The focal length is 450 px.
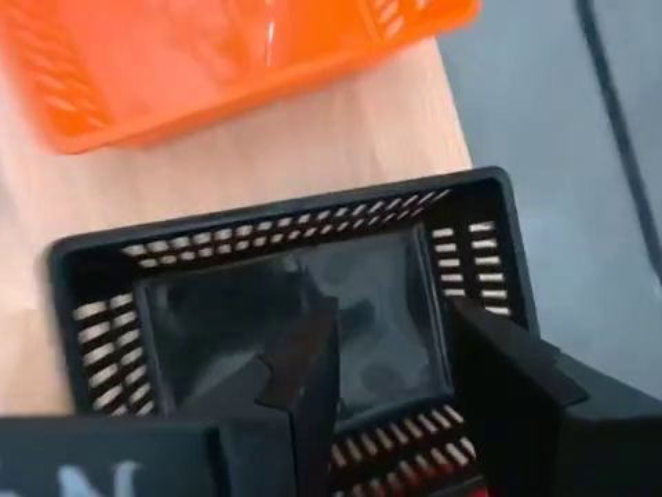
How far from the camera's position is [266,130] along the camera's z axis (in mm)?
351

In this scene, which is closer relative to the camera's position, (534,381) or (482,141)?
(534,381)

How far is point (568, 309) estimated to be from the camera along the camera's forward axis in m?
1.210

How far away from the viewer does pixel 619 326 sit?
1.251 metres

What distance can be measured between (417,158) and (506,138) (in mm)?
931

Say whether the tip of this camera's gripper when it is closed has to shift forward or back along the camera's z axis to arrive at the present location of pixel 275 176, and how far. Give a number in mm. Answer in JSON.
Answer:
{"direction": "forward", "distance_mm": 241}

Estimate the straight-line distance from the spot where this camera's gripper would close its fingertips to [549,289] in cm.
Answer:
124.0

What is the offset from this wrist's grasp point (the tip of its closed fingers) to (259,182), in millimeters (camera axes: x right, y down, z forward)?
(-70, -69, 238)

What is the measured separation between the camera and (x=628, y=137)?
1.297 meters

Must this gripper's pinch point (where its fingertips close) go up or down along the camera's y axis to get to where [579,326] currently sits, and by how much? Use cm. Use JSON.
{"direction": "down", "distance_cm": 20.0}

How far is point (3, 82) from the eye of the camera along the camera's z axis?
308 millimetres

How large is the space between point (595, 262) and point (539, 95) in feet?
1.641

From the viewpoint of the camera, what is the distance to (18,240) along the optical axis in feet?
0.997

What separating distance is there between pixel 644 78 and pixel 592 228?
0.527m

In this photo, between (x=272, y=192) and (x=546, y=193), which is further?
(x=546, y=193)

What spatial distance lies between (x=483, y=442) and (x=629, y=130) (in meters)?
1.550

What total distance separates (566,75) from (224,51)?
1246 millimetres

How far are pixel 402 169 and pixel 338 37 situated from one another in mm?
115

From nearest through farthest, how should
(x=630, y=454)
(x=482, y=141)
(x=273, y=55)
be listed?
(x=630, y=454)
(x=273, y=55)
(x=482, y=141)

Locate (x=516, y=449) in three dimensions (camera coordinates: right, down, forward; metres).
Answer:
(0.030, 0.032, 0.070)

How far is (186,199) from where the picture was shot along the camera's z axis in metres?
0.332

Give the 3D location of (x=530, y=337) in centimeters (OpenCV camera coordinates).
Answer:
(3.7, 1.7, 8.1)

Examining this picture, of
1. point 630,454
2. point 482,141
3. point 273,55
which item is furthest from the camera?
point 482,141

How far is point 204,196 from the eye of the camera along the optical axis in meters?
0.336

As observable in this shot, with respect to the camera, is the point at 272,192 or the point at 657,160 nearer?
the point at 272,192

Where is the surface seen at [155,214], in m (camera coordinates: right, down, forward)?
(-0.125, -0.024, 0.326)

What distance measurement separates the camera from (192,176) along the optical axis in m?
0.335
